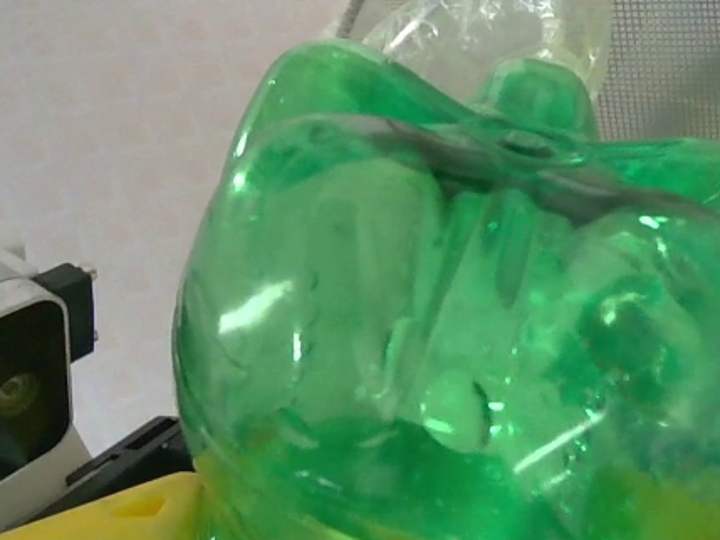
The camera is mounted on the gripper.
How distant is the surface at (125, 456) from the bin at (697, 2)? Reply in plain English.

Straight-line distance, the bin at (697, 2) to the surface at (125, 456): 298 millimetres.

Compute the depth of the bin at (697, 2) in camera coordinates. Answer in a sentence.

The range from the camera to the bin at (697, 2) is 290 millimetres.

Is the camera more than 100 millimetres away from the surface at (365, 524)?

nope

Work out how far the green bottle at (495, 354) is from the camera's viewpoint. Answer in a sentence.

The green bottle at (495, 354) is at a depth of 68 millimetres.

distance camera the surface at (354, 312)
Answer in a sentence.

The camera sees the surface at (354, 312) at a depth of 69 millimetres.

